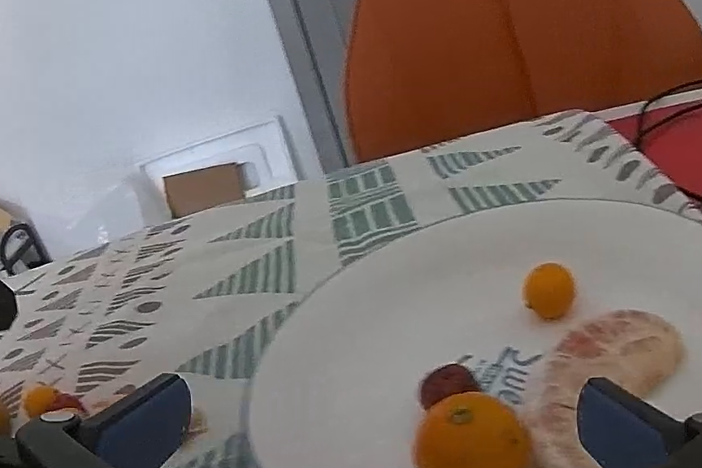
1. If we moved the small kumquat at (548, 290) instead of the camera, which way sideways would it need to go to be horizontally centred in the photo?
left
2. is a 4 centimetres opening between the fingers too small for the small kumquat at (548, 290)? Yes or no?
no
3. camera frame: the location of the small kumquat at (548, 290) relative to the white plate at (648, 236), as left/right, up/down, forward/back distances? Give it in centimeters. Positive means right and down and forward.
[-4.7, 2.4, 0.5]
